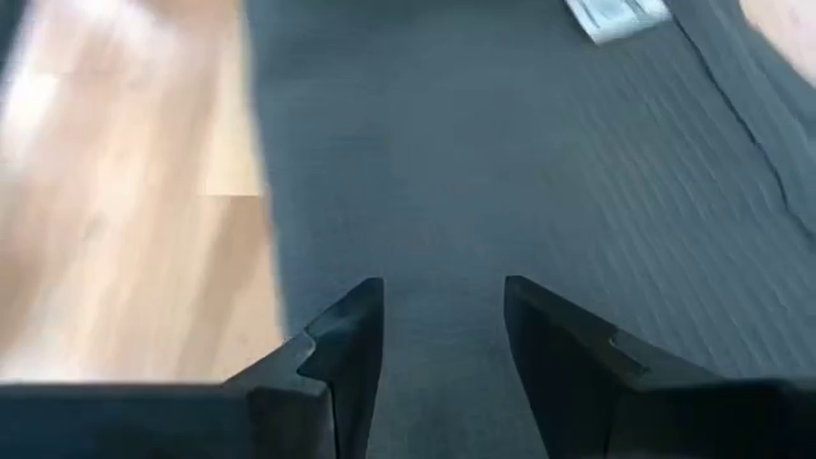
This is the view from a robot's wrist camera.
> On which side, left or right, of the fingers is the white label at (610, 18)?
Right
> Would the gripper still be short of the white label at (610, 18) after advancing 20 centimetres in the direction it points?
No
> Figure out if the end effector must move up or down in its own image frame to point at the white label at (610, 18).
Up
